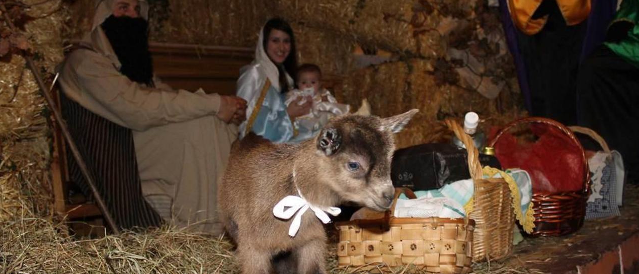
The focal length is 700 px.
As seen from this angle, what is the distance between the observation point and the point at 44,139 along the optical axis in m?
4.18

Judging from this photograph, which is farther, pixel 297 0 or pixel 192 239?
pixel 297 0

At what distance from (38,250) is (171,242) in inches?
27.9

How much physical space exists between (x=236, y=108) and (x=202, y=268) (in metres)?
2.06

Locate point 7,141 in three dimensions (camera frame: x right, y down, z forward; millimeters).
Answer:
(-1740, 24, 3910)

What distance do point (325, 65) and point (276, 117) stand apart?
166cm

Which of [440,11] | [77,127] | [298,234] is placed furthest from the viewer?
[440,11]

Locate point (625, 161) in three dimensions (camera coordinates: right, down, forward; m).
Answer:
(2.51, 0.20, 5.75)

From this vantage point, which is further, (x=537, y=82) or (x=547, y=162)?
(x=537, y=82)

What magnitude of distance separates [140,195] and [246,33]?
2.74 meters

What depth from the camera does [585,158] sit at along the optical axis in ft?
13.4

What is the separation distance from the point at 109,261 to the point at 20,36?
4.86 feet

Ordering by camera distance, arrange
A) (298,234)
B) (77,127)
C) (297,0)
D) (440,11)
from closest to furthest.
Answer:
1. (298,234)
2. (77,127)
3. (440,11)
4. (297,0)

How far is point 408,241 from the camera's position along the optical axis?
311cm

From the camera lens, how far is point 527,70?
5.92 meters

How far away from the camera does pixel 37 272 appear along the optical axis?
9.82 ft

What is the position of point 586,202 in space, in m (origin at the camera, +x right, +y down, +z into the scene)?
(1.65, 0.40, 4.34)

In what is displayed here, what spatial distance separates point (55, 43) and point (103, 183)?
93 centimetres

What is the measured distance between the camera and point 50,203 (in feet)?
13.6

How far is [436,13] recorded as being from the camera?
5.82 metres

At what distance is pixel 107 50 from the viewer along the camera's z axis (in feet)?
15.8

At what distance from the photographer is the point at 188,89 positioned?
20.1 ft

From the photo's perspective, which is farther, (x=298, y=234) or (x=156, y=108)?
(x=156, y=108)
